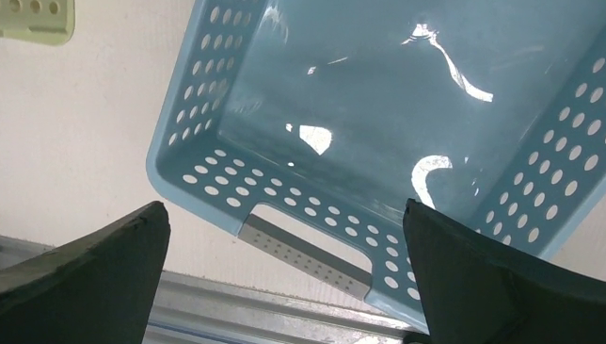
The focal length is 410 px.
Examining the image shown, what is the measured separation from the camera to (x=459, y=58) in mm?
257

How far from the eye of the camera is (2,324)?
0.062 m

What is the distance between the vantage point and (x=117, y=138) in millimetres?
321

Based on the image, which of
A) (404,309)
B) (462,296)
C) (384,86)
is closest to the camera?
(462,296)

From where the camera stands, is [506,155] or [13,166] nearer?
[506,155]

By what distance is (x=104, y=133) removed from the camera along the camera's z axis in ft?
1.055

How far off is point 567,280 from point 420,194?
21.4 cm

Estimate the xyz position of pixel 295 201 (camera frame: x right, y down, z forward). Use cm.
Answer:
(-0.5, 1.9, 26.9)

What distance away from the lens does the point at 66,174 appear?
1.122 feet

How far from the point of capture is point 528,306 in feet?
0.245

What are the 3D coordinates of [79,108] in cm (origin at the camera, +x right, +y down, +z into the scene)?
(-18.3, -5.2, 31.9)

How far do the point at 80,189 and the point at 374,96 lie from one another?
26.3 cm

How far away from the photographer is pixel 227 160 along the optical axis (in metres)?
0.276

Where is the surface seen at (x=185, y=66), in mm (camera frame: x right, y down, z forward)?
(-60, -55, 203)

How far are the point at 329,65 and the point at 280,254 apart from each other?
13.1cm

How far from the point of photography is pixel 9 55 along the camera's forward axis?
1.033ft

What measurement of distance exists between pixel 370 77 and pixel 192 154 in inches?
5.06

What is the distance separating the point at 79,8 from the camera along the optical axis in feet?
0.954

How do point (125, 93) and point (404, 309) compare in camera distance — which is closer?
point (404, 309)

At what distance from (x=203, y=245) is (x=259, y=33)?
0.179m

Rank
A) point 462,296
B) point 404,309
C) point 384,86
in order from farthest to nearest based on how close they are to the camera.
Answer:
1. point 384,86
2. point 404,309
3. point 462,296

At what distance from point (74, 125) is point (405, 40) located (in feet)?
0.880

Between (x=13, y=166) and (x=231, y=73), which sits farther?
(x=13, y=166)
